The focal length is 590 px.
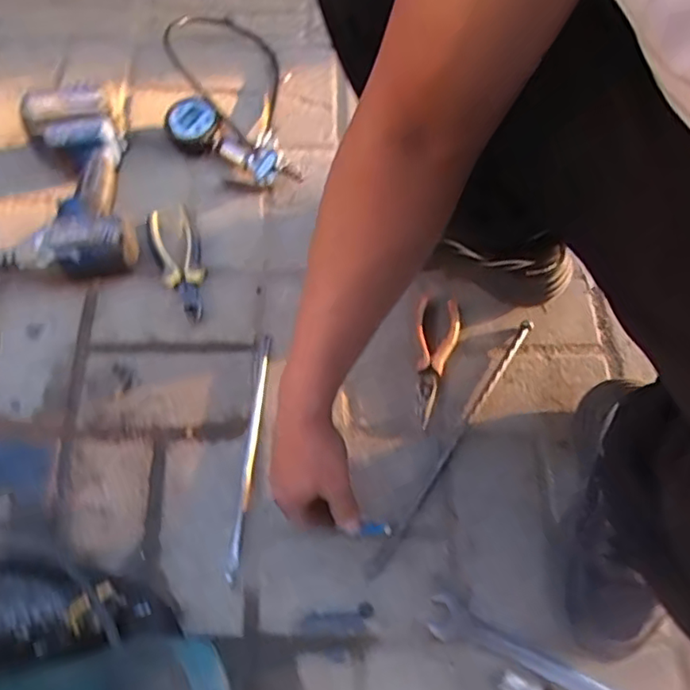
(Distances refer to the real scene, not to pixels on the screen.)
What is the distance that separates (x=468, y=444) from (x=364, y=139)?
1.170ft

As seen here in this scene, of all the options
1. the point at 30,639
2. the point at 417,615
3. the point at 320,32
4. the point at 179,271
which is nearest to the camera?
the point at 30,639

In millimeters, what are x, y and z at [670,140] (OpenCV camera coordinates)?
(184, -115, 341)

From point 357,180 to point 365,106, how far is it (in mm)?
45

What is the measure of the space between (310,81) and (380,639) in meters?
0.712

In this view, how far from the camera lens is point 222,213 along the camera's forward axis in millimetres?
738

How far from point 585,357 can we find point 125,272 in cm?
53.5

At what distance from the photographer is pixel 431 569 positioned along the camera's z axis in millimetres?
566

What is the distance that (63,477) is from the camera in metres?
0.596

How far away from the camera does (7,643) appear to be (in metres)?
0.326

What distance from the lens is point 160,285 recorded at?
2.208 feet

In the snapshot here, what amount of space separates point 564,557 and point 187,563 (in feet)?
1.178

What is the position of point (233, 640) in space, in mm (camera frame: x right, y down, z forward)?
(-102, 269, 534)

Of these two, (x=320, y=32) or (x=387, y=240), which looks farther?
(x=320, y=32)

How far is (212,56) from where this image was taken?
821 millimetres

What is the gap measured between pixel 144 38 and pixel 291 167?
363mm

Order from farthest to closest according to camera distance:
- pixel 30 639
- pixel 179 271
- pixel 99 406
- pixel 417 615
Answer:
pixel 179 271 → pixel 99 406 → pixel 417 615 → pixel 30 639

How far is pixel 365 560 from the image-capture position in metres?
0.572

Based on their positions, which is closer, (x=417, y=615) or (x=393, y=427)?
(x=417, y=615)

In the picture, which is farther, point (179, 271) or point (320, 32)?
point (320, 32)

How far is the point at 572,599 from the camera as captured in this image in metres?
0.532

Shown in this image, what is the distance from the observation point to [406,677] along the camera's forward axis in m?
0.530

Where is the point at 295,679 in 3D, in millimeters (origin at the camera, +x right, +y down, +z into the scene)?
(-44, 300, 526)
